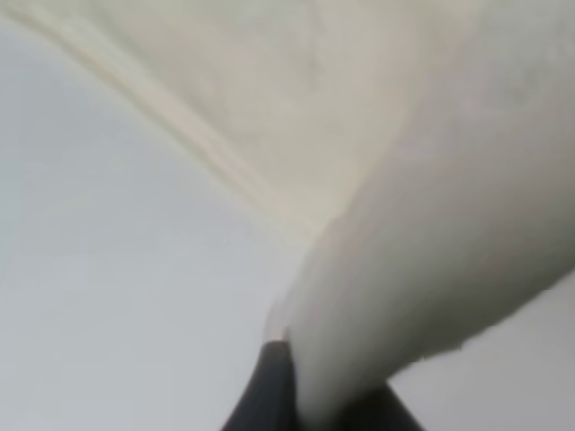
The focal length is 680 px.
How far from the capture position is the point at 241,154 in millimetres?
206

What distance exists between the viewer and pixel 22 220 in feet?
0.744

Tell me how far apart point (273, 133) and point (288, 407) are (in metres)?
0.114

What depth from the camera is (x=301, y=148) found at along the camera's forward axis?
199 millimetres

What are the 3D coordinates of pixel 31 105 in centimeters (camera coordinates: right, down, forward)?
(-8.2, -3.5, 21.9)

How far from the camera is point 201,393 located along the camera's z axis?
0.225 m

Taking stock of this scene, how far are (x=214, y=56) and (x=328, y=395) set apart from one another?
0.429 feet

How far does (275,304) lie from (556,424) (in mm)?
92

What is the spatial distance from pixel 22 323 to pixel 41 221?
37 mm

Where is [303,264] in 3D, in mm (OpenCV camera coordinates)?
(5, 15, 211)

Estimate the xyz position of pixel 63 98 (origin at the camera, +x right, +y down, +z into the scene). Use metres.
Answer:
(-0.072, -0.037, 0.220)

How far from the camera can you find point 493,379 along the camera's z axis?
203 mm

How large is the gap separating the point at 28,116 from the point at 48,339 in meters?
0.075

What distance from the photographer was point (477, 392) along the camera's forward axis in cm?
20.8

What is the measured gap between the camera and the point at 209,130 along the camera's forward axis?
210mm

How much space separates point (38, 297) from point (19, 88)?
0.069 meters

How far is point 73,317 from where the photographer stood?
0.230 metres

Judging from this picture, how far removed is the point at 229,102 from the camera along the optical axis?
205 mm
